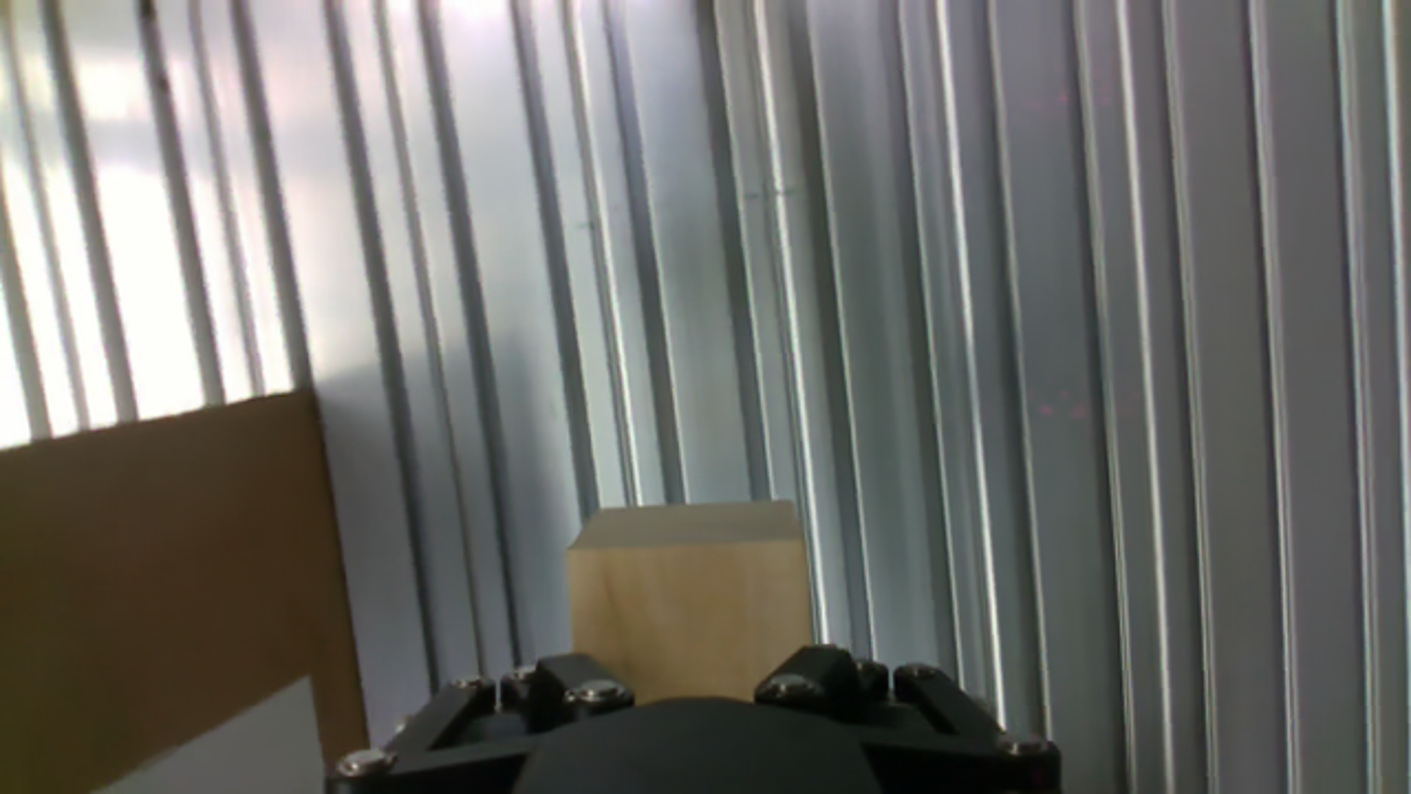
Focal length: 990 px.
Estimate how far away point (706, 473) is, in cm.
46.2
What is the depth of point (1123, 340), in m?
0.458
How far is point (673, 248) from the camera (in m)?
0.449
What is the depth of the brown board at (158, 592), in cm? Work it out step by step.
True span ≈ 12.2 cm
Endpoints: (133, 423), (181, 742)
Span in the image = √((181 - 133)² + (742 - 423)²) = 323 px
Distance = focal length × true span / span in the image = 990 × 12.2 / 323 = 37.4 cm
